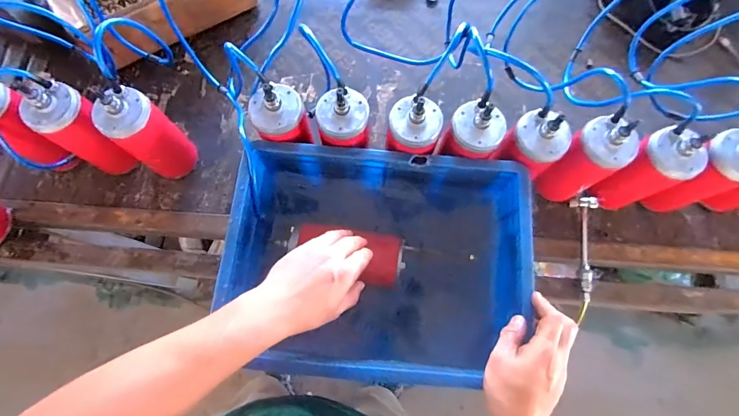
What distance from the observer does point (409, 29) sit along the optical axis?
2.460ft

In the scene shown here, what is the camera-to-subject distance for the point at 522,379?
405 mm

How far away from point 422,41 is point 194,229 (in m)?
0.549

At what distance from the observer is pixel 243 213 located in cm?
50.8

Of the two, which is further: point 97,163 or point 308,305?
point 97,163

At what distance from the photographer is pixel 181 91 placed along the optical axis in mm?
707

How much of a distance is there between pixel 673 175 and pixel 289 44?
65.7 cm

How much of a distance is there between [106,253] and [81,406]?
379mm

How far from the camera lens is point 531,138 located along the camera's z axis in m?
0.510

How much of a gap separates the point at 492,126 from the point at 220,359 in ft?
1.395

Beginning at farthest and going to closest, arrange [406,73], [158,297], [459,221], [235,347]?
[158,297]
[406,73]
[459,221]
[235,347]

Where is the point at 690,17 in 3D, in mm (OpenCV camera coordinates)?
(598, -356, 704)

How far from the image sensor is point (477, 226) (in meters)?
0.594

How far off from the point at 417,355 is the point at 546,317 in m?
0.255

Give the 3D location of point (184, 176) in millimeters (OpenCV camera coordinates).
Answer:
(-321, -54, 656)

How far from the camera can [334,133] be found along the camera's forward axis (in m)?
0.505

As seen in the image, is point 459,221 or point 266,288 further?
point 459,221

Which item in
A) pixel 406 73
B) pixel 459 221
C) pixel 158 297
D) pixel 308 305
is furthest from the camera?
pixel 158 297

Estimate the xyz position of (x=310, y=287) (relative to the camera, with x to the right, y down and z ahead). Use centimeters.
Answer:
(-6.3, 8.4, 40.2)

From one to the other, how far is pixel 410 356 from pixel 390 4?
2.212ft

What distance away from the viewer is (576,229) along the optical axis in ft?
2.086

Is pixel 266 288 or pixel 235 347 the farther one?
pixel 266 288

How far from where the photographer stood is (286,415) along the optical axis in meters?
0.427
